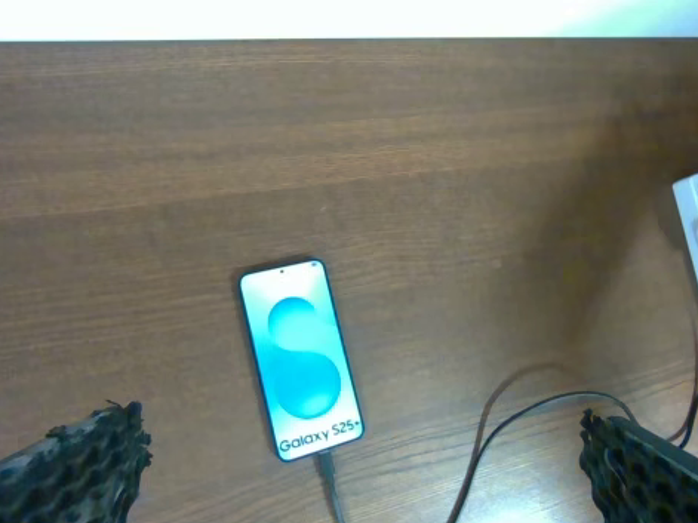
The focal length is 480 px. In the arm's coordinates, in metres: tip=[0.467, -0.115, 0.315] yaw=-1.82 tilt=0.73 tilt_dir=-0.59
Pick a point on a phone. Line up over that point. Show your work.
Phone: pixel (311, 406)
Where the gripper would land: (260, 389)
Error right in the picture ≈ 0.043 m
Error up in the picture ≈ -0.014 m
Picture right, in the arm's axes = (cos(yaw), sin(yaw)) = (cos(-1.82), sin(-1.82)) = (-0.247, -0.969)
Picture up, in the arm's axes = (-sin(yaw), cos(yaw)) = (0.969, -0.247)
Move = error right × picture right + error up × picture up = 0.043 × (-0.247, -0.969) + (-0.014) × (0.969, -0.247) = (-0.024, -0.038) m
New position = tip + move = (0.467, -0.115) + (-0.024, -0.038) = (0.443, -0.153) m
Distance to move = √((-0.024)² + (-0.038)²) = 0.045 m
Lined up before moving (within 0.02 m)? 0.045 ≥ 0.02, so no
